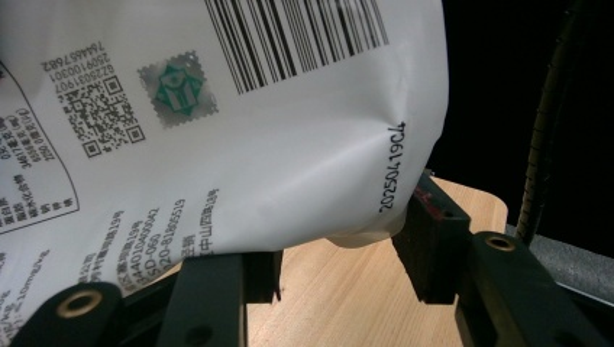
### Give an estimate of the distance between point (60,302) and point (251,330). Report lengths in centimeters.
17.3

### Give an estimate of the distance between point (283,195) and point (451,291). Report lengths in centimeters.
4.9

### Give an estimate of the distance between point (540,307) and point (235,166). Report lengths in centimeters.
6.1

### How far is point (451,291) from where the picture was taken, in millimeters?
77

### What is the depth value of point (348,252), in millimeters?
265

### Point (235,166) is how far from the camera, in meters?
0.069

